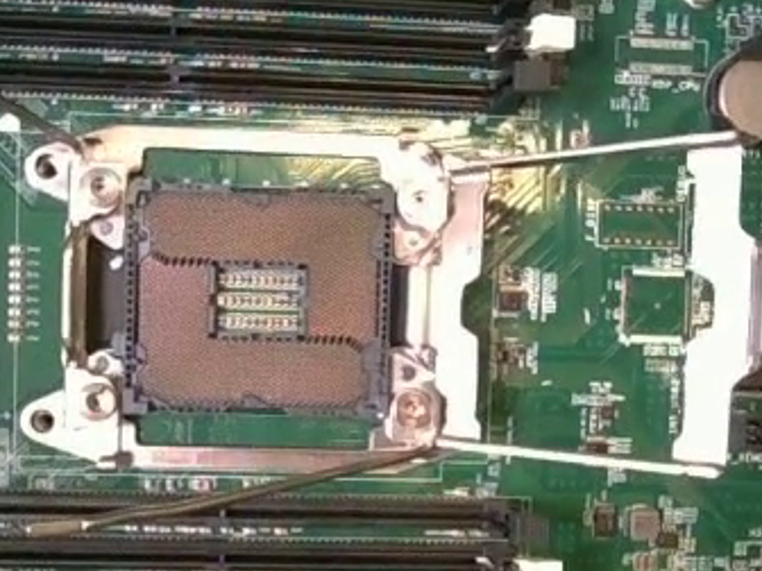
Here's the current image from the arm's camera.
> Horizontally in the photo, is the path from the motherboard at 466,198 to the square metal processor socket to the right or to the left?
left
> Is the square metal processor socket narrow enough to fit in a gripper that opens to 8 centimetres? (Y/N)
Y
